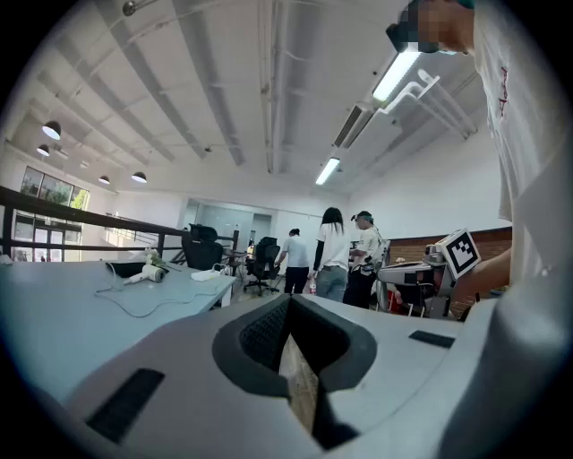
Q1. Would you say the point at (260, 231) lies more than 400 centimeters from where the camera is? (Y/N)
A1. Y

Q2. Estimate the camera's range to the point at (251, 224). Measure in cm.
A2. about 571.2 centimeters

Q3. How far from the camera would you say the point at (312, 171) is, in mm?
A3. about 4151 millimeters

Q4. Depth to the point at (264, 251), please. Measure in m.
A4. about 2.651 meters

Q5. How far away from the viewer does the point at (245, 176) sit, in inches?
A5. about 172.1 inches

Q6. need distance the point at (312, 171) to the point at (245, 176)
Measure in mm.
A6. about 2248 millimeters

